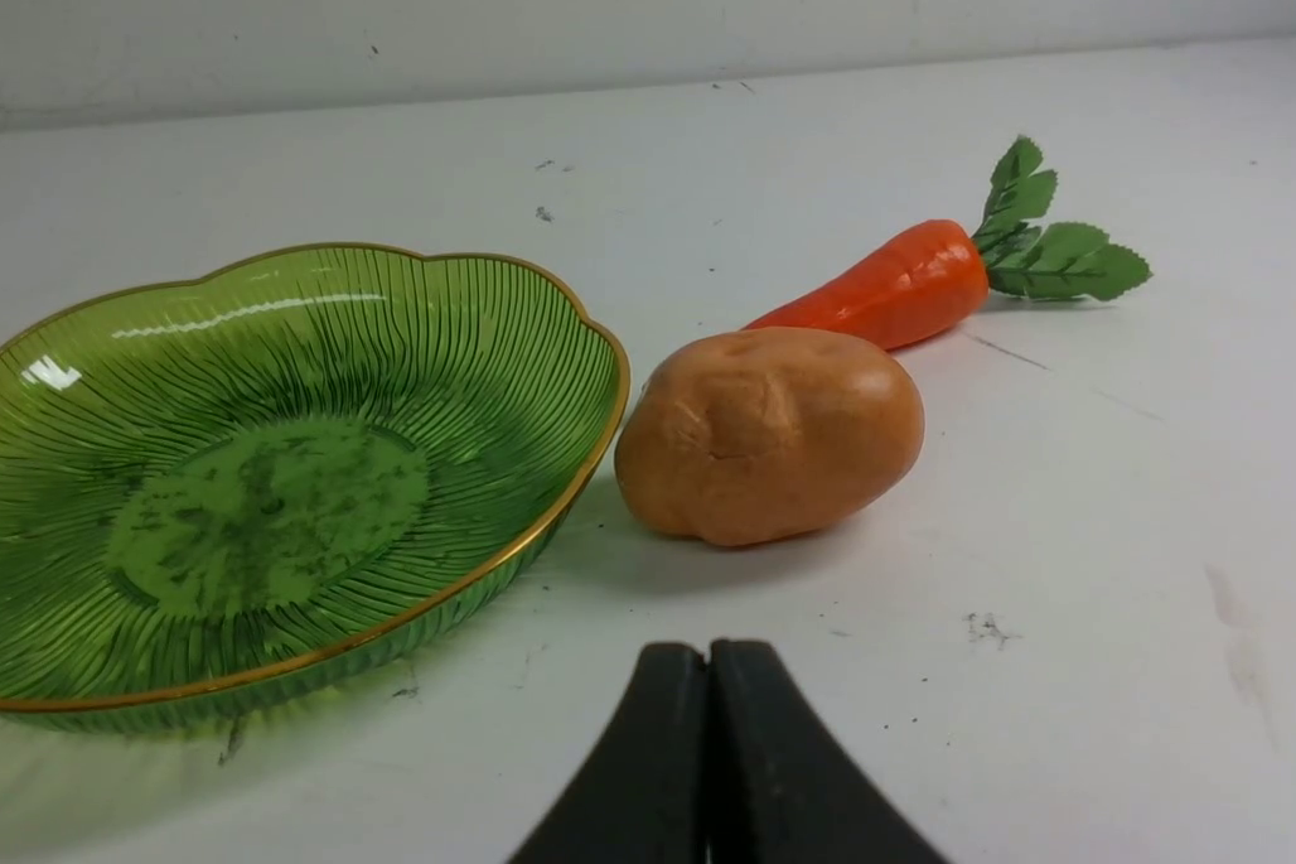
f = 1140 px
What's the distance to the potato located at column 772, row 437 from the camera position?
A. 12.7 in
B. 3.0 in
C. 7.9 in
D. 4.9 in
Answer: A
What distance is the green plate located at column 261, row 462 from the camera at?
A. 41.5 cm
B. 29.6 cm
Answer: A
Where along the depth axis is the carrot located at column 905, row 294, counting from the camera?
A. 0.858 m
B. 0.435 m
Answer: B
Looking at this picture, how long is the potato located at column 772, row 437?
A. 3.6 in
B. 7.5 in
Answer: A
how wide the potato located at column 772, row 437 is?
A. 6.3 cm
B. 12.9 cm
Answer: A
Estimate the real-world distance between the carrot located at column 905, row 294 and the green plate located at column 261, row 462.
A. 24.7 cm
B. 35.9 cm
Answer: A
